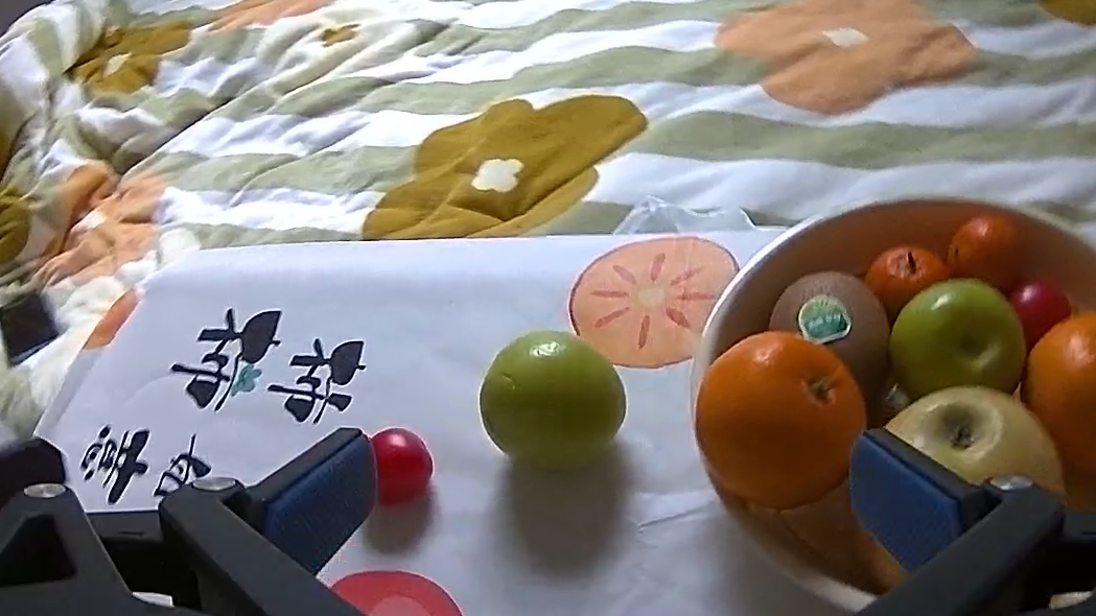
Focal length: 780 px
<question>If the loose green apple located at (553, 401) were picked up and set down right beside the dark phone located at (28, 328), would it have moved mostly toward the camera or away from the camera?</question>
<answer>Away from the camera</answer>
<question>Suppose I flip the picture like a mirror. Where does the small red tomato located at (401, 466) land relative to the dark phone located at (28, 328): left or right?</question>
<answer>Left</answer>
